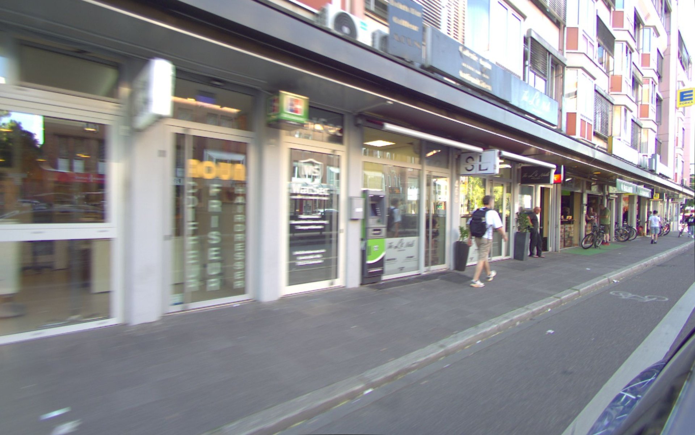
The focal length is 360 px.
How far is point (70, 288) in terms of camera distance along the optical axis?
592 centimetres

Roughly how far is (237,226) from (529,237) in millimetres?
8720

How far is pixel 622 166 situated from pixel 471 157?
11.1m

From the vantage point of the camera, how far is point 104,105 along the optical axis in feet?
13.0

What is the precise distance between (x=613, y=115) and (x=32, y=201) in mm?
22135

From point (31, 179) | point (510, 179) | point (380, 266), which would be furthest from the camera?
point (510, 179)

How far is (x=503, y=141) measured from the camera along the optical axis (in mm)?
9064

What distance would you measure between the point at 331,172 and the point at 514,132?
16.4 feet

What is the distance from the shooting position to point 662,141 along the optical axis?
25330 mm

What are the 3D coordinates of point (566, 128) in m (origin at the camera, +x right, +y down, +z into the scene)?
(6.59, -2.39, 10.58)

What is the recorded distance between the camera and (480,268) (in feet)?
23.0

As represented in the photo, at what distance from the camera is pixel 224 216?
21.1 feet

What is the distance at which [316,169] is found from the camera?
5.95m

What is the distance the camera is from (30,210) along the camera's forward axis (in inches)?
312

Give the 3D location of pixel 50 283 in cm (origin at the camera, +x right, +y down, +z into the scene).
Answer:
(-496, 115, 610)

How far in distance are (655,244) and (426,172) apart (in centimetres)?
1541

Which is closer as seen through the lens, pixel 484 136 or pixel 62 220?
pixel 62 220

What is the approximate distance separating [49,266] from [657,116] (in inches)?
1211

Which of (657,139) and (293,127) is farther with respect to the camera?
(657,139)

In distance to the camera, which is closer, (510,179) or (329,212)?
(329,212)

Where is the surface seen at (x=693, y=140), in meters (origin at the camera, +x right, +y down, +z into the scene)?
(33.83, -6.76, 34.71)

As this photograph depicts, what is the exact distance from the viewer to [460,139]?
289 inches

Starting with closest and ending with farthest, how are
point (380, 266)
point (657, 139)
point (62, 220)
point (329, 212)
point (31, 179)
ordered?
point (62, 220), point (329, 212), point (380, 266), point (31, 179), point (657, 139)
